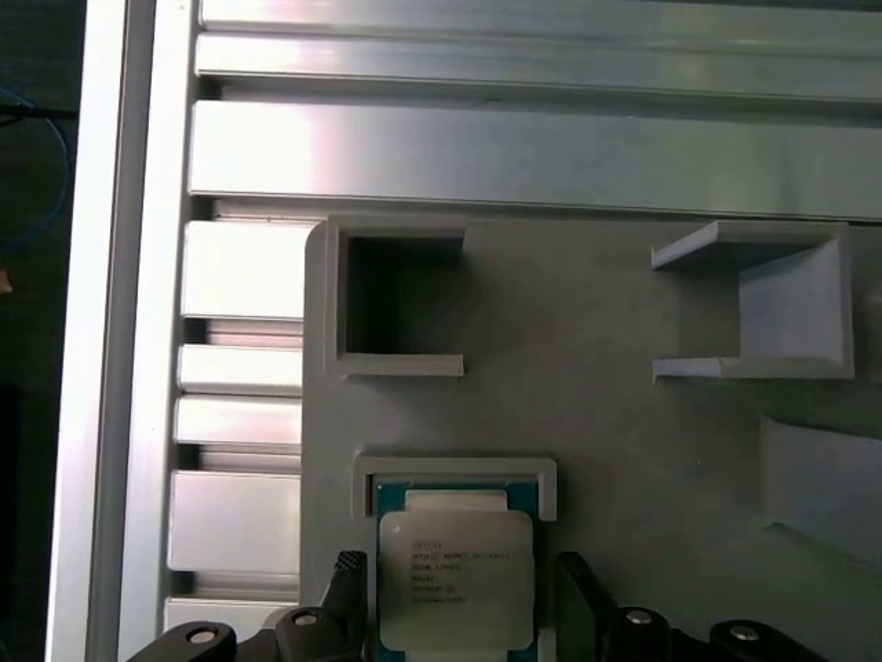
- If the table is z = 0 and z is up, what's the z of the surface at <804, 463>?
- roughly 2.3 centimetres
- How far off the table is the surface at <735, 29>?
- roughly 0.0 centimetres
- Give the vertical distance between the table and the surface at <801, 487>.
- roughly 2.2 centimetres
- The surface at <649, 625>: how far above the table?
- roughly 7.1 centimetres
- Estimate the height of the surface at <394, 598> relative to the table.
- roughly 2.3 centimetres
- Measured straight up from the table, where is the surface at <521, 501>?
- roughly 1.9 centimetres
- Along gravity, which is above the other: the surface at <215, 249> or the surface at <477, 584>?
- the surface at <477, 584>
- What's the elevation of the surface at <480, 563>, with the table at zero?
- roughly 2.3 centimetres
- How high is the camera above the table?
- roughly 17.4 centimetres
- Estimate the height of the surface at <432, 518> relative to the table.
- roughly 2.2 centimetres
